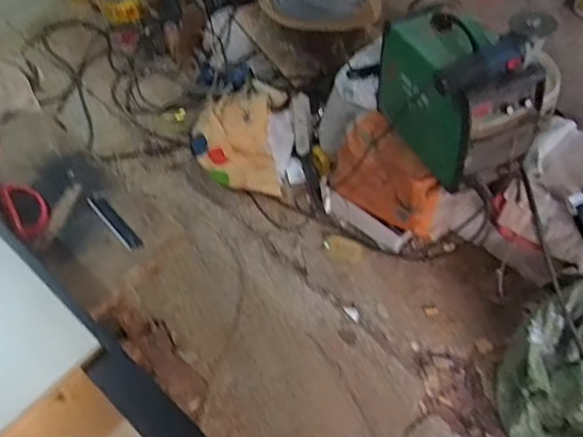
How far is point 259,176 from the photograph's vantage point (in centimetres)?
180.0

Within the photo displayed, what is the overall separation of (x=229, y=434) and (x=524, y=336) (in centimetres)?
80.5

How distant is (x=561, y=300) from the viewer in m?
1.361

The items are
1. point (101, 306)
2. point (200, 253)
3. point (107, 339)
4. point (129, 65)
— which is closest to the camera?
point (107, 339)

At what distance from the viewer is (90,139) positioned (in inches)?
75.98

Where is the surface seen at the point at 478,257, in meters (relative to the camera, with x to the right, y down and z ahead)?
(0.570, 0.118, 1.606)

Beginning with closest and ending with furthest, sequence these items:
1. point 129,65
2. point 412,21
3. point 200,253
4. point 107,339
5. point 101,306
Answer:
point 107,339 < point 101,306 < point 412,21 < point 200,253 < point 129,65

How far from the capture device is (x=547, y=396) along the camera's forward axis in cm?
131.9

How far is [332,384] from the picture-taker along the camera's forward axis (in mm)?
1428

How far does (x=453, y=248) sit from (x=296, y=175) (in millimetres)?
572

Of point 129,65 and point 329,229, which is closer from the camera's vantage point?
point 329,229

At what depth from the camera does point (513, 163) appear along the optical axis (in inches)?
53.62

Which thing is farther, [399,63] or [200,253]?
[200,253]

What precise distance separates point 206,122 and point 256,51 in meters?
0.458

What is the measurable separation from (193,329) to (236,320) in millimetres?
125

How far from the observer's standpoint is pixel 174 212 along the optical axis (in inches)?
68.41

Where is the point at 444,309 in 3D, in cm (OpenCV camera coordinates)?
(44.7, 26.6, 154.3)

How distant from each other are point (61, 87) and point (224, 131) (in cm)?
75.9

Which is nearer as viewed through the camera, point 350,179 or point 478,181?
point 478,181

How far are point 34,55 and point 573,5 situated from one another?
2316 mm

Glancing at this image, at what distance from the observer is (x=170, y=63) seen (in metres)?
2.127

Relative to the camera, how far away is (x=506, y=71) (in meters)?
1.133

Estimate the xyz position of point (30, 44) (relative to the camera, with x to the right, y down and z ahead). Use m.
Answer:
(-1.109, -0.739, 2.243)
